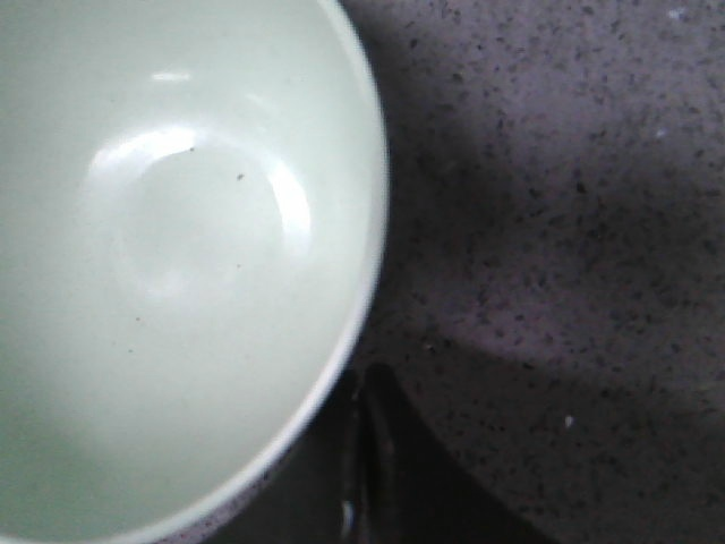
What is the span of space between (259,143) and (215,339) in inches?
2.10

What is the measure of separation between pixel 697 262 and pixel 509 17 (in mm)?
79

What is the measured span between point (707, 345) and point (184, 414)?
0.124m

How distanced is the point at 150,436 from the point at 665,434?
120mm

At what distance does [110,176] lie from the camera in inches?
6.19

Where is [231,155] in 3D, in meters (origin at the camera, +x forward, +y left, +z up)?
(0.152, 0.035, 0.028)

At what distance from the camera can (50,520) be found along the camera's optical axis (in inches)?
4.29

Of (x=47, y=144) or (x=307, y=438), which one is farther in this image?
(x=47, y=144)

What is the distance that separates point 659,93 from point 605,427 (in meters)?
0.083

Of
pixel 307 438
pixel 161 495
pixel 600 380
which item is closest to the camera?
pixel 307 438

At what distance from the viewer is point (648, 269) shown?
0.445 feet

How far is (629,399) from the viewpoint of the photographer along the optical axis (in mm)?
133

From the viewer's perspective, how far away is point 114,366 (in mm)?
146

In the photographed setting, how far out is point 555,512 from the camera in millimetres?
133

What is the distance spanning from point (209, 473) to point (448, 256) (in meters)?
0.077

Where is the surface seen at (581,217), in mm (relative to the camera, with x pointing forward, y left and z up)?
(141, -56, 11)

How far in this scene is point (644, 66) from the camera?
142 mm

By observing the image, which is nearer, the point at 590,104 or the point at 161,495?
the point at 161,495

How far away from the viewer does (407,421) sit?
9.0 centimetres

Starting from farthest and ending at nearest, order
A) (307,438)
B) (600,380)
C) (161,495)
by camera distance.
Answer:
(600,380)
(161,495)
(307,438)

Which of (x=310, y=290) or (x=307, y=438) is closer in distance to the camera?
(x=307, y=438)

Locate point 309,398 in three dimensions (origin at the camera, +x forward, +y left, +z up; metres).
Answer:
(0.096, 0.008, -0.024)

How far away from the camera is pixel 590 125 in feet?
0.470
